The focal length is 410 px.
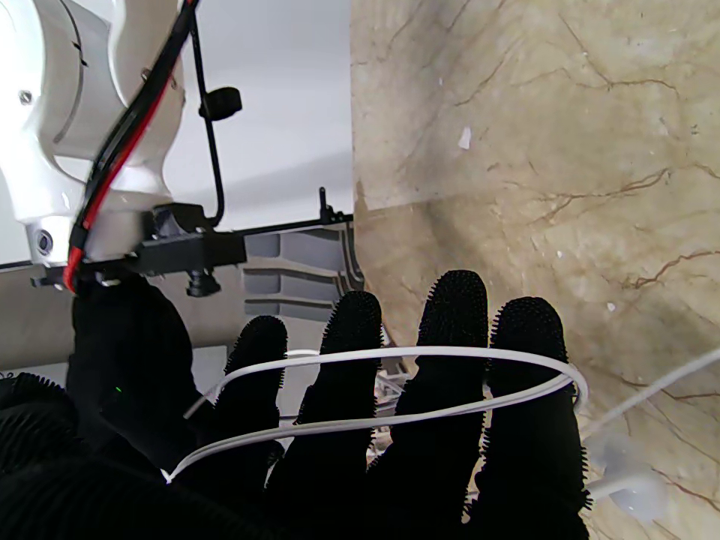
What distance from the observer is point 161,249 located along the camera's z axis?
0.185 metres

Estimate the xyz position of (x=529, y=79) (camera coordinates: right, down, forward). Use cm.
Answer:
(11.2, -12.8, 29.8)

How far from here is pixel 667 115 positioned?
21.2cm

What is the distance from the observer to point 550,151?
0.948 ft

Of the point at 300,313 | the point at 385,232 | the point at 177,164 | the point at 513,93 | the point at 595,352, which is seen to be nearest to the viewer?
the point at 595,352

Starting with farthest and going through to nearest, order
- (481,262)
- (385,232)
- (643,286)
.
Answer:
(385,232), (481,262), (643,286)

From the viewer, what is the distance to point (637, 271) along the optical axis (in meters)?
0.239

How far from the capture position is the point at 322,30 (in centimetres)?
133.0

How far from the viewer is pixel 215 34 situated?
1.265m

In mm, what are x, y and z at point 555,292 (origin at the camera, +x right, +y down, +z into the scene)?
(133, 16, 305)

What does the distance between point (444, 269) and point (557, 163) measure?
211mm

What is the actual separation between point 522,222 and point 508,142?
0.199 feet

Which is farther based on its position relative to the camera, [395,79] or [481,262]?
[395,79]

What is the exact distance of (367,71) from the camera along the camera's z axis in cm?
64.2

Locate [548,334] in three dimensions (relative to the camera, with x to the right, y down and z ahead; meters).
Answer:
(0.049, 0.017, 0.115)

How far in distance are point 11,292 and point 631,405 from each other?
43.08 inches

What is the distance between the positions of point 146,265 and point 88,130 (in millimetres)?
69

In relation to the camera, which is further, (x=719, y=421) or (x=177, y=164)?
(x=177, y=164)

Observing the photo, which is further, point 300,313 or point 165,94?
point 300,313

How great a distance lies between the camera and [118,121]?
168 mm

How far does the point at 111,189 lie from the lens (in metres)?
0.183

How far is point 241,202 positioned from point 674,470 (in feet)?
5.055
